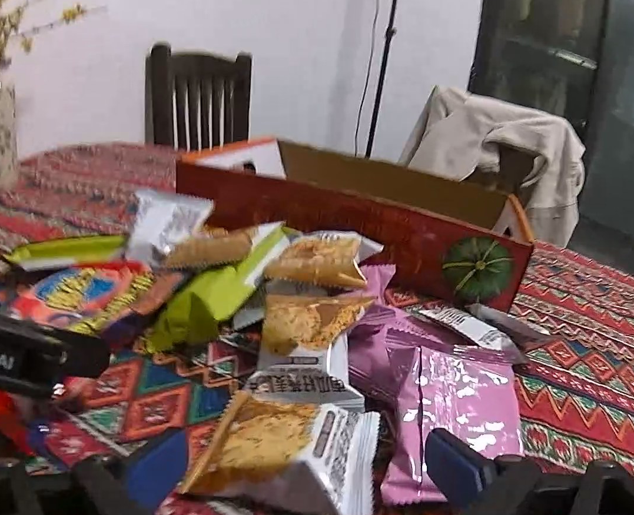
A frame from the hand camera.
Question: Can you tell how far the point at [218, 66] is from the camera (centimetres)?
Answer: 108.7 cm

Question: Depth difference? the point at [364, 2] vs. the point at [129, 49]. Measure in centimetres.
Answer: 91.9 cm

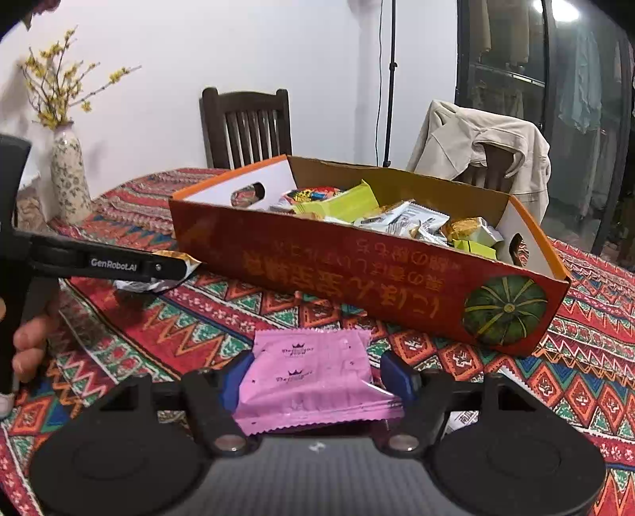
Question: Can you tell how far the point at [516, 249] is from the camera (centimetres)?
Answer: 26.4 cm

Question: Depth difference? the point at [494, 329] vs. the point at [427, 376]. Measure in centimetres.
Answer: 8.1 cm

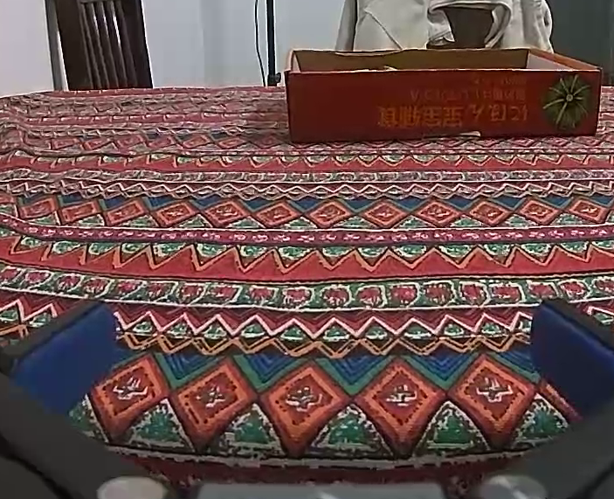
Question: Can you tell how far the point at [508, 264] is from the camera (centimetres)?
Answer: 35.3 cm

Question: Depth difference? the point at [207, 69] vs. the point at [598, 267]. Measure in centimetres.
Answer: 186.8 cm

